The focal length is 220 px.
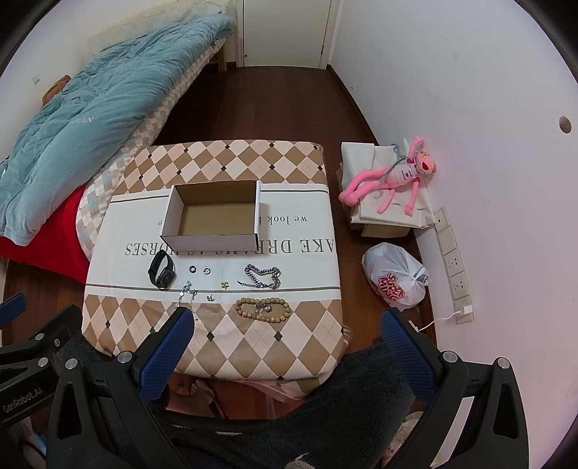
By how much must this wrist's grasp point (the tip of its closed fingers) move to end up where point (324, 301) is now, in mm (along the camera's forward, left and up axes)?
(268, -68, -67)

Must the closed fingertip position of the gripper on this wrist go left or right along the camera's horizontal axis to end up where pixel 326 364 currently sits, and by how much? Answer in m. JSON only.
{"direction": "right", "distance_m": 0.069}

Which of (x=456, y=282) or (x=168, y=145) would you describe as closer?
(x=168, y=145)

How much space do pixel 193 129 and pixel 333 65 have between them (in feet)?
5.076

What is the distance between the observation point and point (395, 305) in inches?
31.00

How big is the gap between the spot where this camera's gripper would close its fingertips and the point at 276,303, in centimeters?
26.9

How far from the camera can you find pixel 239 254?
1.388 feet

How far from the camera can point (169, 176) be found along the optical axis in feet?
1.617

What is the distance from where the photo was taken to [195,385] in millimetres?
628

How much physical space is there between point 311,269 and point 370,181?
613 millimetres

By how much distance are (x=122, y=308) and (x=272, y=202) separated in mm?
399

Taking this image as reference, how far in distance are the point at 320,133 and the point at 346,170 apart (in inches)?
20.96

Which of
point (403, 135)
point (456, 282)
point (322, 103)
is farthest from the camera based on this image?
point (322, 103)

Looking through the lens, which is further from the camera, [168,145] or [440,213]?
[440,213]

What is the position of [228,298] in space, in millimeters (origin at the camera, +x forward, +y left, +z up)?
(385, 107, -95)

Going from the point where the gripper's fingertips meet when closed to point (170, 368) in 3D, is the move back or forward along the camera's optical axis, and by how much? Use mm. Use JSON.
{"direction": "back", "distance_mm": 53}

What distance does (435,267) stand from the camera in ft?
2.482

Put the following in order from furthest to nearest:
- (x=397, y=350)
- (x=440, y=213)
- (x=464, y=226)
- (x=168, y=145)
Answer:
(x=440, y=213) → (x=464, y=226) → (x=168, y=145) → (x=397, y=350)

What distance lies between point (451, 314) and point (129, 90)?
4.582ft

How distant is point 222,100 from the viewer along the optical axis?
4.516 feet

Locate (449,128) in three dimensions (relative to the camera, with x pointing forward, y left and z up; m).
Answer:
(0.571, -0.594, 0.427)

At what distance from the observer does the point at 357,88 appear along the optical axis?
1278 millimetres

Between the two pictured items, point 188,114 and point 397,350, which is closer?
point 397,350

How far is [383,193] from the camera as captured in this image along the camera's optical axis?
2.801ft

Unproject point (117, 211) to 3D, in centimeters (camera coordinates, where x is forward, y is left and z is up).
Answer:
(44.2, 43.0, 8.7)

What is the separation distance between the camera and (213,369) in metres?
0.328

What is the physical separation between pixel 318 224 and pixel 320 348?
24.9 cm
